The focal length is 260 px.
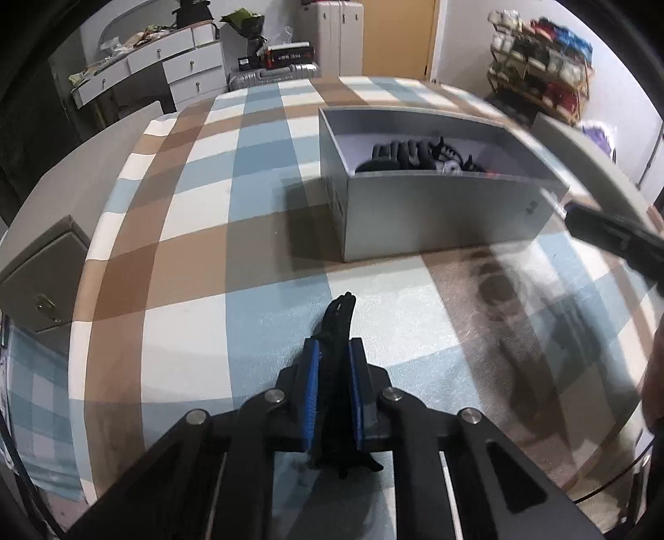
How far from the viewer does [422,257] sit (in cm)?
16.3

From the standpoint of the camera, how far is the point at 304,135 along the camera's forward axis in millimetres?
255

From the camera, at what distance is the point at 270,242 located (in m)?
0.169

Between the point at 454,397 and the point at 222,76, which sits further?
the point at 222,76

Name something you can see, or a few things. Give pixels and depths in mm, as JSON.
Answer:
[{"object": "box", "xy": [436, 216], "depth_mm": 136}, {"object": "cloth", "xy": [187, 249], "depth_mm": 167}]

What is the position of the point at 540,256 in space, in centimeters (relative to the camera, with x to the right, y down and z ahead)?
(18.0, -2.4, 16.7)

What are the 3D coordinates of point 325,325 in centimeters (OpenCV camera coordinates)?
(-0.4, 2.2, 13.5)

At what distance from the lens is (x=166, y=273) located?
15.6 cm

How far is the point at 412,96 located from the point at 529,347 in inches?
17.90

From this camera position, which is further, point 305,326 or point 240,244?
point 240,244

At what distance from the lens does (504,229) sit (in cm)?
15.7

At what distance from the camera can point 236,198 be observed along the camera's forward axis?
0.195 meters

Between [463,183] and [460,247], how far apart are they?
63mm

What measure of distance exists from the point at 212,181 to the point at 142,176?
0.420ft

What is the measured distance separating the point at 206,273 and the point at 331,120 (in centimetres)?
14.3

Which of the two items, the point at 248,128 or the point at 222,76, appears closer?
the point at 248,128

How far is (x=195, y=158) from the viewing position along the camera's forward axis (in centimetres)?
24.1

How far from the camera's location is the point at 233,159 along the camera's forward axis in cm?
23.2
